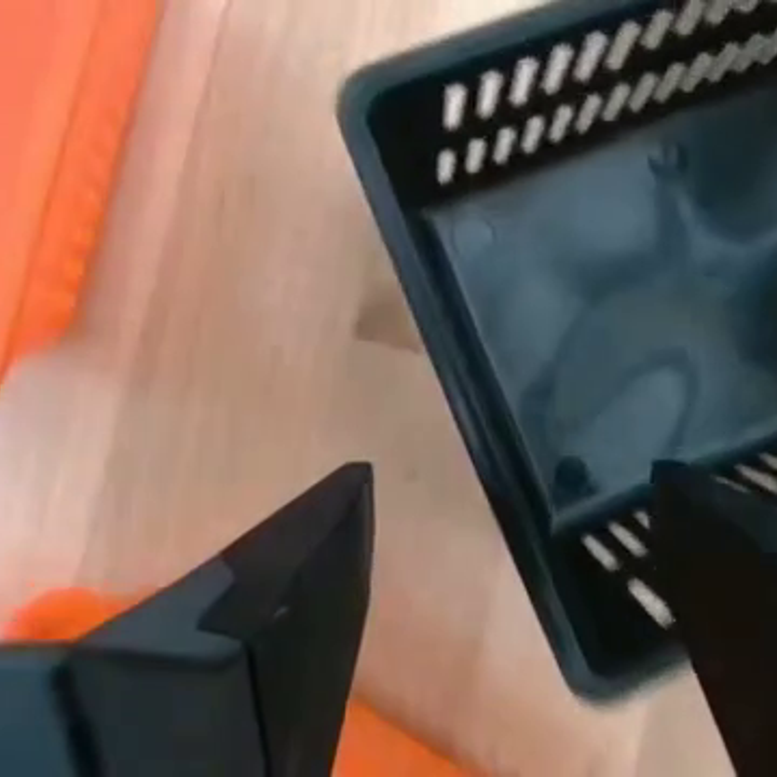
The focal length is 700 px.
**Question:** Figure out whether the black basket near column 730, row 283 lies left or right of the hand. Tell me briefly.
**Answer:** The answer is right.

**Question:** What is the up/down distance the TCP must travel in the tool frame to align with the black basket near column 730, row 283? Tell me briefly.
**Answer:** The black basket near column 730, row 283 is 0.8 inches up.

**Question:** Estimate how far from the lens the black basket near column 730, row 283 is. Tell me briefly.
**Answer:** Roughly 6.9 inches from the viewpoint.

